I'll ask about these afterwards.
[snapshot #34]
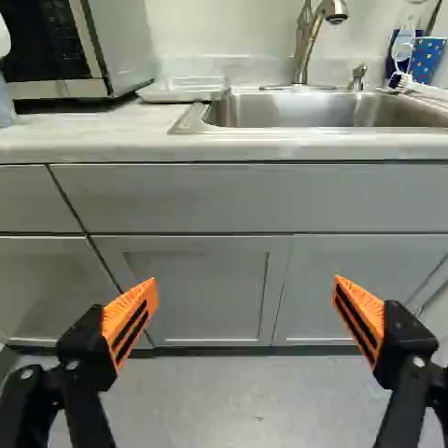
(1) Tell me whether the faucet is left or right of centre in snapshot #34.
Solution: right
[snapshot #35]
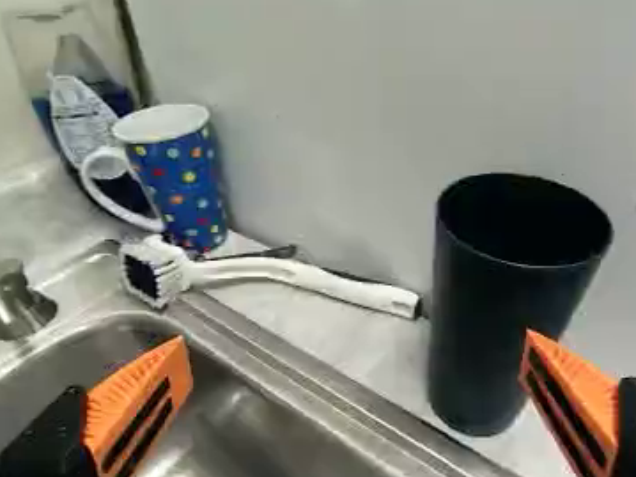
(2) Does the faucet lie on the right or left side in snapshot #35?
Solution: left
